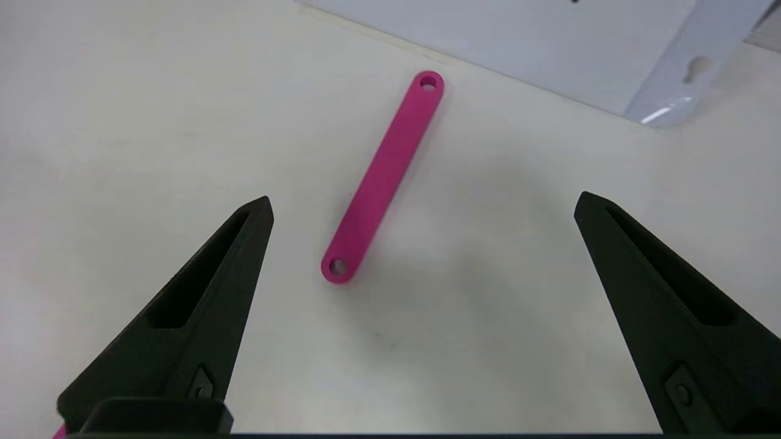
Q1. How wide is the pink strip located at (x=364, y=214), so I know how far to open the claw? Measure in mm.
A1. 19 mm.

